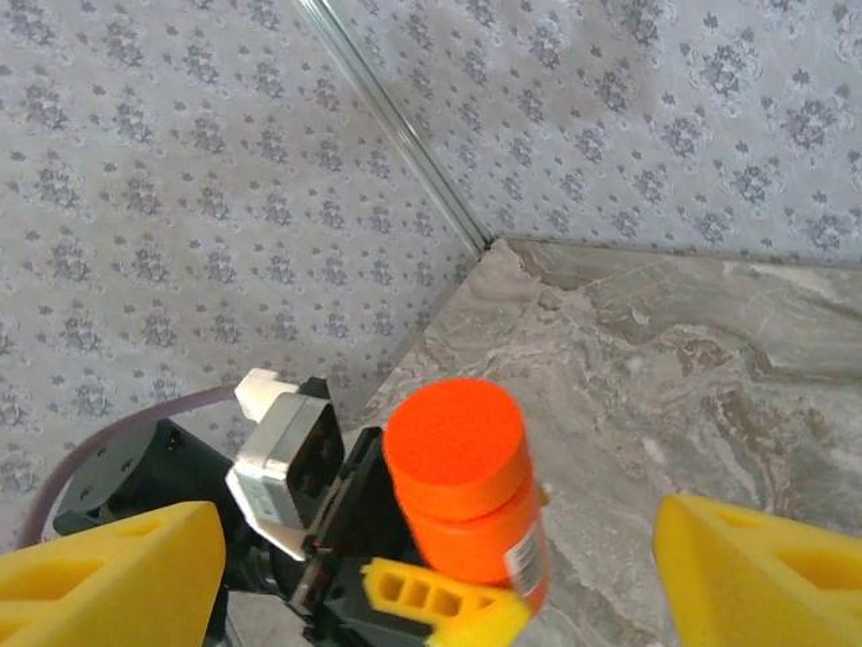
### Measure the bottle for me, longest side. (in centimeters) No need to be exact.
8

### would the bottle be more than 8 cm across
no

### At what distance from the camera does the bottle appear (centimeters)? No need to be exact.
17

